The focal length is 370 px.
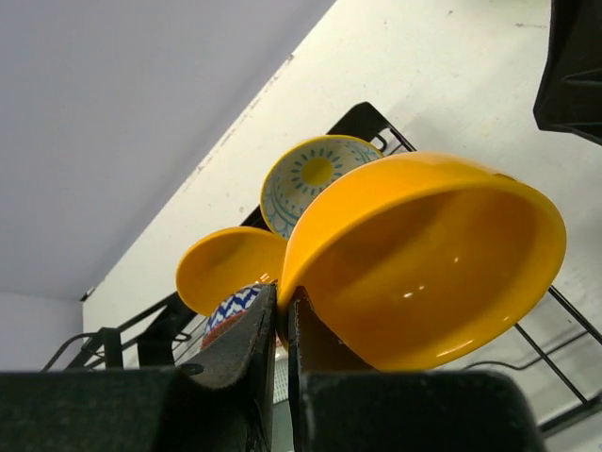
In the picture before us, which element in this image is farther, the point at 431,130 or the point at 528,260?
the point at 431,130

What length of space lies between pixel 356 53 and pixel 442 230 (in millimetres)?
361

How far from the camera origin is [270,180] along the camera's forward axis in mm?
320

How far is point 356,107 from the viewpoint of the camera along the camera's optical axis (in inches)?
13.37

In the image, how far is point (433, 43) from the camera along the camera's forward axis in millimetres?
391

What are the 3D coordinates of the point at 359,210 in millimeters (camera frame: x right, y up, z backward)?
(18, 5, -111)

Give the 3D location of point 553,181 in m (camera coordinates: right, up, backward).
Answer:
(0.196, 0.034, -0.280)

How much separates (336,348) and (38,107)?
593 millimetres

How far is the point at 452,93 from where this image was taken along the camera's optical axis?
1.176ft

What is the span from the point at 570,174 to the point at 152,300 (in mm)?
581

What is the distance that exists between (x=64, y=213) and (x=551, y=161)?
2.318 ft

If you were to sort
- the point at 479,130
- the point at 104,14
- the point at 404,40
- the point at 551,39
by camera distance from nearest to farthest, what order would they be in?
the point at 551,39 < the point at 479,130 < the point at 404,40 < the point at 104,14

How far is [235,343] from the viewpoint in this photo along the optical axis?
8.8 centimetres

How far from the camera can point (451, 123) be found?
350 mm

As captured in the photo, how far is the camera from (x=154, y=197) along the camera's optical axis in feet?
2.264

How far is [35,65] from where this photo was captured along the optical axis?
0.470m

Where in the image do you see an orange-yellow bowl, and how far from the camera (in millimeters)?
(431, 263), 182 millimeters

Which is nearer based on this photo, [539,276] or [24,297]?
[539,276]
